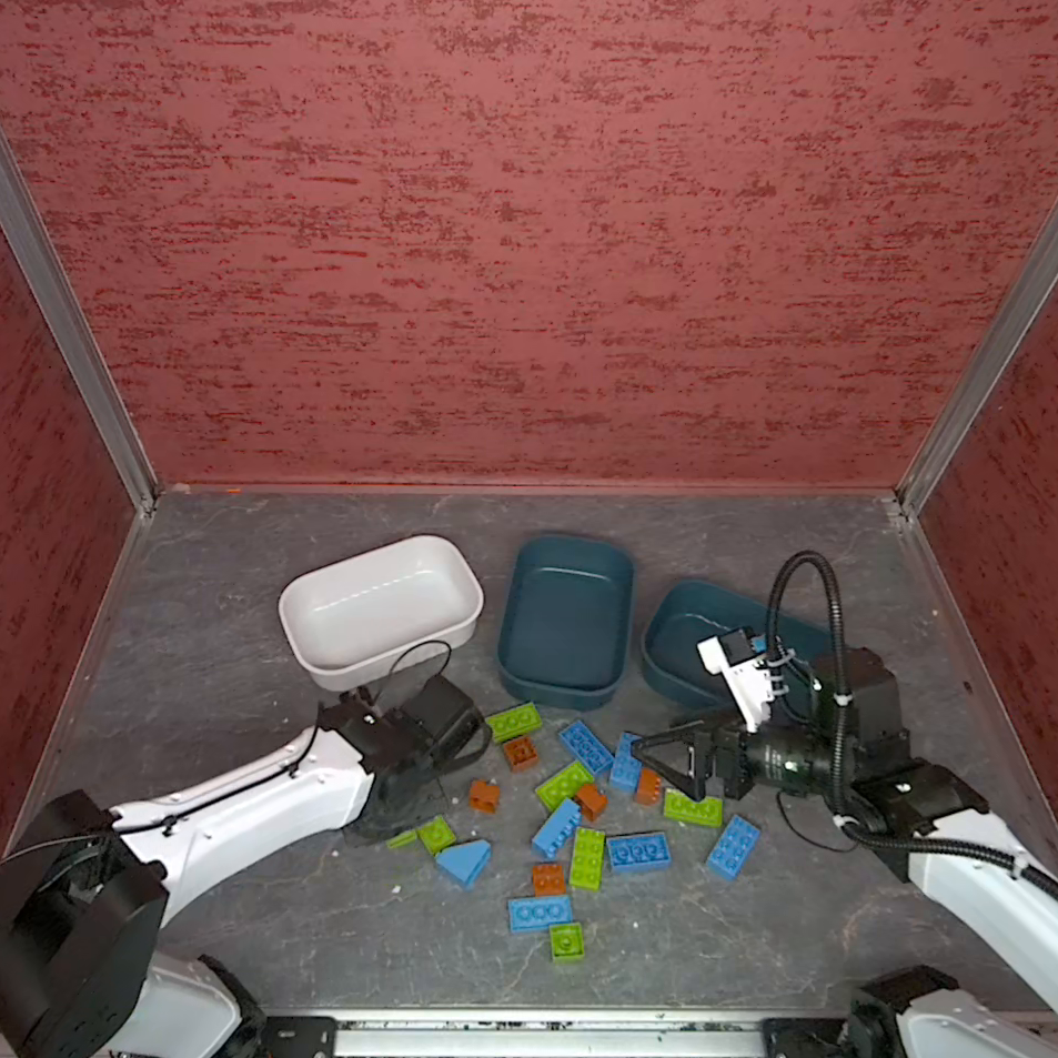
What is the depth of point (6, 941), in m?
0.445
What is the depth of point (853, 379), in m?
1.131
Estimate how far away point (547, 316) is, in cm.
104.1
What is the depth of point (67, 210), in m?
0.948
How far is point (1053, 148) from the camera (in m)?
0.898
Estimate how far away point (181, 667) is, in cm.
104.3
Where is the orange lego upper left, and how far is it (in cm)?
(521, 753), 95.7 cm
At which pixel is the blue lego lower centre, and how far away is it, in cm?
(626, 853), 87.1 cm
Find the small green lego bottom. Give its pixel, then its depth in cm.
(567, 939), 84.0 cm
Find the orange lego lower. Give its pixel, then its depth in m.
(547, 882), 0.848 m
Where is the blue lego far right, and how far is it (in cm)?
(736, 846), 87.6 cm
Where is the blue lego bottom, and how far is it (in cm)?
(526, 914), 83.5 cm
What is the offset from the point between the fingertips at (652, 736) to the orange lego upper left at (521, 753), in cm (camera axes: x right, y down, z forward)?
-12.4, 5.4, 16.4
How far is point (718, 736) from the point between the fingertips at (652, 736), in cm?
9.9
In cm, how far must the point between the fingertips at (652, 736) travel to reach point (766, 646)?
15.1
